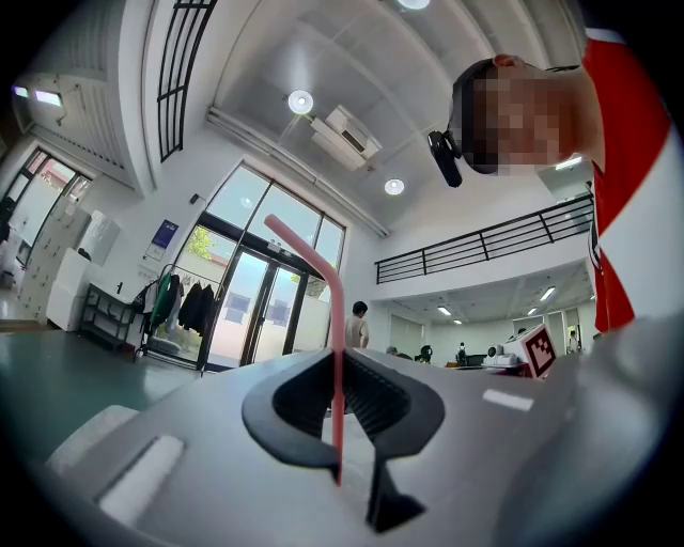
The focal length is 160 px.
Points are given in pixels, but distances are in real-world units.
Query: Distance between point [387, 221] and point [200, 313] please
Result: roughly 596 cm
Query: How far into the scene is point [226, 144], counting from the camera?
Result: Depth: 269 cm.
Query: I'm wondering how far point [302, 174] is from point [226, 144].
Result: About 204 cm, straight-line.
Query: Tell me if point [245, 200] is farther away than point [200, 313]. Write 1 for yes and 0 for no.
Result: 1
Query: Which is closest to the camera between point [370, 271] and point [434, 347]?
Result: Looks like point [370, 271].
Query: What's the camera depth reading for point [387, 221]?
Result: 573 cm from the camera.
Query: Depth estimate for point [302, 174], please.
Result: It's roughly 380 cm from the lens.
